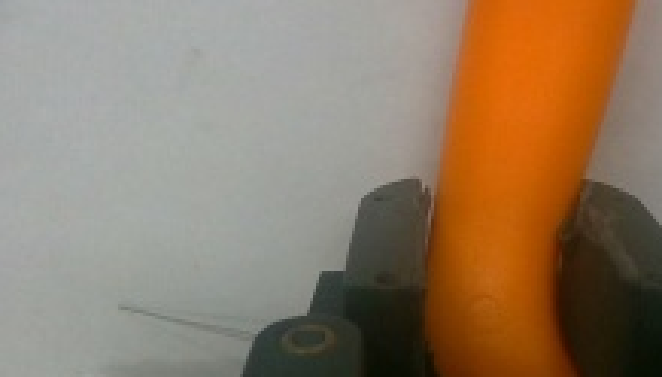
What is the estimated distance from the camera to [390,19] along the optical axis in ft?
0.388

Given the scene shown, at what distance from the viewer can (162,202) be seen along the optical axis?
4.70 inches

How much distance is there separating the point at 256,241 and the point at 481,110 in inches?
1.73

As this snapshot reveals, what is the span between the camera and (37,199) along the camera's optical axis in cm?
12.5

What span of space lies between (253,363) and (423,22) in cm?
7.2

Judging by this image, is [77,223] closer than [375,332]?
No

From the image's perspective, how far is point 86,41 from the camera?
0.428ft

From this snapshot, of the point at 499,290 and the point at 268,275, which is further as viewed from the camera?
the point at 268,275

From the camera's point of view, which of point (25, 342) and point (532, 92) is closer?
point (532, 92)

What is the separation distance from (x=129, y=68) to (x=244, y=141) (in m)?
0.026

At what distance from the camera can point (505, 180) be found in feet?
0.281

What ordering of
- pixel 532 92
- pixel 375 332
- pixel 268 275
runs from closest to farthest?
pixel 375 332
pixel 532 92
pixel 268 275

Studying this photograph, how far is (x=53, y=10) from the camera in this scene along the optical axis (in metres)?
0.133

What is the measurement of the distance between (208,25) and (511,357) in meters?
0.082

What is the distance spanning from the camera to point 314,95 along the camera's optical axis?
11.8cm

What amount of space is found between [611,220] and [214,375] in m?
0.067

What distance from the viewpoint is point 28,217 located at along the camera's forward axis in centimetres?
12.4

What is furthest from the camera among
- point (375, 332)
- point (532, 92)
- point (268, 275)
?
point (268, 275)

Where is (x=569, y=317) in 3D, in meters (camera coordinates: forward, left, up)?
(0.079, -0.030, -0.016)

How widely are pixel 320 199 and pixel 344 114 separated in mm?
15

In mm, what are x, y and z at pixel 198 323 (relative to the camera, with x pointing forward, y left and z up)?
(113, 21, -23)

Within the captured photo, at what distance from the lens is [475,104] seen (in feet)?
0.312

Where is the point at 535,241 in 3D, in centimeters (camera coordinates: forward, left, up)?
(8.3, -2.7, -0.7)
